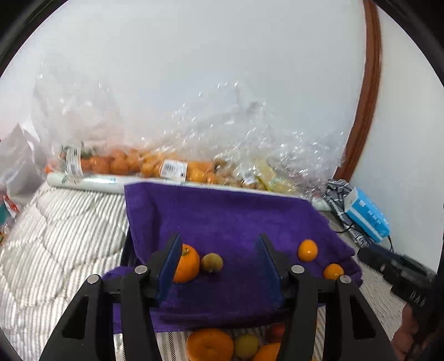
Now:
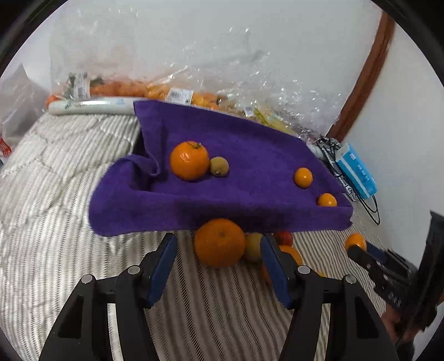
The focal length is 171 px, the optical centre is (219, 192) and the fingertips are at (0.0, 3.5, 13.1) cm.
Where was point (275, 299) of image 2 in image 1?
out of view
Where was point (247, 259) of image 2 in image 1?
[239, 357]
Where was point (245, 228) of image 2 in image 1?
[238, 329]
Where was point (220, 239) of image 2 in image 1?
[208, 351]
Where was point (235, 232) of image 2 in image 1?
[223, 342]
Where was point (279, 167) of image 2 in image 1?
[282, 242]
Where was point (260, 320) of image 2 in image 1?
out of view
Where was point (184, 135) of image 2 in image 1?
[178, 223]
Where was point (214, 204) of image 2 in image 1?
[205, 319]
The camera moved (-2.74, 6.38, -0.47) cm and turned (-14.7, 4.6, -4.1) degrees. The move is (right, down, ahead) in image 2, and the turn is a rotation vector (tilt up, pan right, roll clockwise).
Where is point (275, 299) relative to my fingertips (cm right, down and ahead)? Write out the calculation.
Match in image 1: out of view, so can't triangulate
Estimated depth ≈ 13.3 cm
Right of the camera ≈ 5.4 cm
Down from the camera ≈ 10.1 cm
Offset = (right, down, depth) − fingertips = (5.4, 10.1, 13.3) − (0.0, 3.5, 13.1) = (5.4, 6.6, 0.2) cm
Is that point where the fingertips would close? no
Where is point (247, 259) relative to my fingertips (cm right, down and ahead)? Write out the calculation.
Match in image 1: (239, 357)
Lens distortion: significant, but it mostly cancels in the depth
With the camera's turn undone = (239, 357) rotated by (14.7, -4.6, 4.1) degrees = (215, 288)
Parallax in x = 215 − 247 = -32 px
Pixels from centre = 215 − 219 = -4 px
Depth = (focal length × move right − pixels from centre × move ahead) ÷ parallax = (171 × (-2.74) − (-4) × (-0.47)) ÷ (-32) = (-468.54 − 1.88) ÷ (-32) = -470.42 ÷ (-32) = 14.7 cm
Right of the camera ≈ 2.6 cm
Down from the camera ≈ 6.1 cm
Offset = (right, down, depth) − fingertips = (2.6, 6.1, 14.7) − (0.0, 3.5, 13.1) = (2.6, 2.6, 1.6) cm
Is that point where the fingertips would close? no
